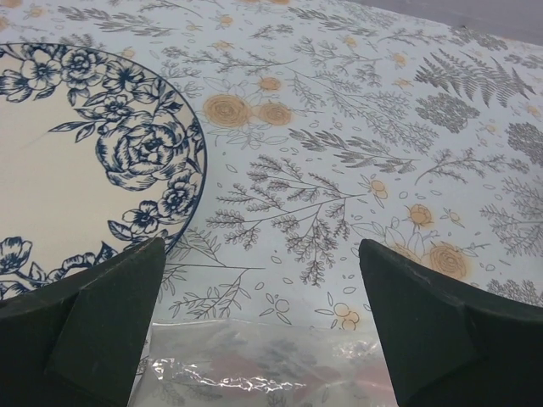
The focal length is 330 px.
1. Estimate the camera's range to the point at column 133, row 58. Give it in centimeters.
The camera is 29.1 cm from the point at column 133, row 58.
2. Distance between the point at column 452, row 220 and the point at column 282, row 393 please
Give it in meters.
Best guess: 0.181 m.
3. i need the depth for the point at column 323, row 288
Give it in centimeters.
Close to 20.6 cm.
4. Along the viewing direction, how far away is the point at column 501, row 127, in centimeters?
33.0 cm.
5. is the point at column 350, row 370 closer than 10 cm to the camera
Nope.
